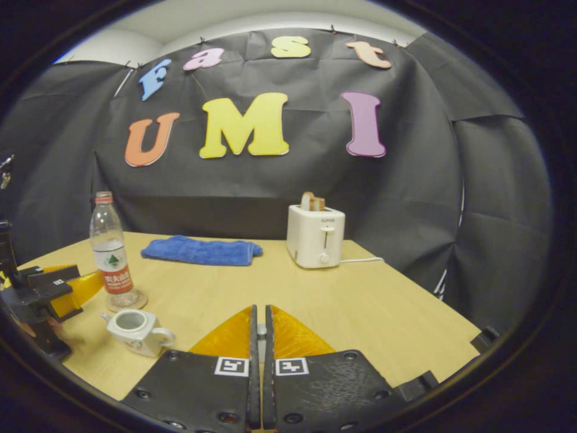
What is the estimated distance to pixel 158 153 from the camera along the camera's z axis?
72.5 cm

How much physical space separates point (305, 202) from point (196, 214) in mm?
465

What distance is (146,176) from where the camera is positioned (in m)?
0.73

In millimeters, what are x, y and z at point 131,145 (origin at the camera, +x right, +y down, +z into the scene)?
(-758, -443, 707)

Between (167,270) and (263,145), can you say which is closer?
(167,270)

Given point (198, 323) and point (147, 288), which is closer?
point (198, 323)

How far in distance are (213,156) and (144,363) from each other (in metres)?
0.79

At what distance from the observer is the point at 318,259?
50.9cm

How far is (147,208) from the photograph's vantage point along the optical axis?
761mm

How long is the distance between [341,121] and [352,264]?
22.44 inches

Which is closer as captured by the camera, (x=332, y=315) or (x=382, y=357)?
(x=382, y=357)

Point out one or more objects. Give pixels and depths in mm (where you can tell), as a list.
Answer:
- blue towel (201, 251): 567 mm
- coaster (137, 300): 259 mm
- wooden table (370, 313): 297 mm
- white teapot (134, 328)
- bottle (110, 255): 207 mm
- white toaster (315, 236): 497 mm

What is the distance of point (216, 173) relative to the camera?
0.74 metres

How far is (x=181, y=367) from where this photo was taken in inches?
1.95

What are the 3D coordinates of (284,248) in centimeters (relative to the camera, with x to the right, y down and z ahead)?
(-1.2, 12.7, 70.8)

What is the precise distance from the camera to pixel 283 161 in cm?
71.3

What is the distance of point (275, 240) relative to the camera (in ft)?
2.62

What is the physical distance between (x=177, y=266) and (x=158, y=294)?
165mm
